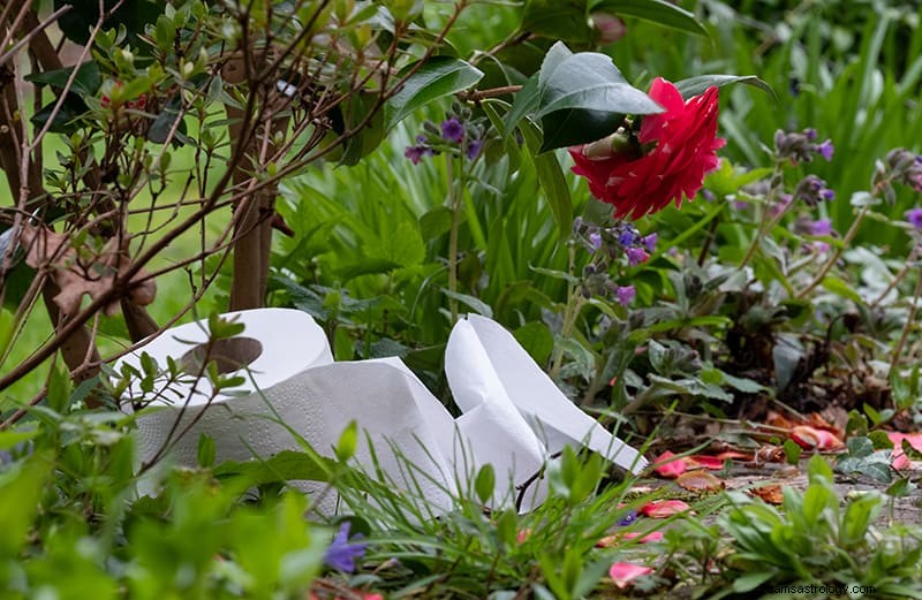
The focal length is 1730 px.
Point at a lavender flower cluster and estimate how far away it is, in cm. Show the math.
Position in the image: (609, 252)
Endpoints: (606, 293), (617, 222)
Size in pixels = sqrt((617 - 606)^2 + (293 - 222)^2) = 72 px
Physical size: about 4.2 cm
Depth = focal length * physical size / size in pixels = 1730 * 4.2 / 72 = 100.9 cm
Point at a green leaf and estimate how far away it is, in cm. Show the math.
Position in the image: (583, 98)
Endpoints: (513, 106), (662, 107)
Size in pixels = sqrt((662 - 513)^2 + (107 - 106)^2) = 149 px
Physical size: about 7.2 cm
Depth = focal length * physical size / size in pixels = 1730 * 7.2 / 149 = 83.6 cm
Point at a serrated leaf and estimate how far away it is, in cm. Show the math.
Position in the image: (550, 180)
Endpoints: (527, 120), (568, 235)
Size in pixels = sqrt((568 - 527)^2 + (235 - 120)^2) = 122 px
Physical size: about 6.9 cm
Depth = focal length * physical size / size in pixels = 1730 * 6.9 / 122 = 97.8 cm
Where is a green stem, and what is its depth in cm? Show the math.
Position in the image: (453, 236)
Endpoints: (451, 154), (453, 325)
Size in pixels = sqrt((453 - 451)^2 + (325 - 154)^2) = 171 px
Physical size: about 11.1 cm
Depth = focal length * physical size / size in pixels = 1730 * 11.1 / 171 = 112.3 cm
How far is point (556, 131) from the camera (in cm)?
84.1
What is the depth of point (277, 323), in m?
0.946
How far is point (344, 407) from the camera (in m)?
0.916
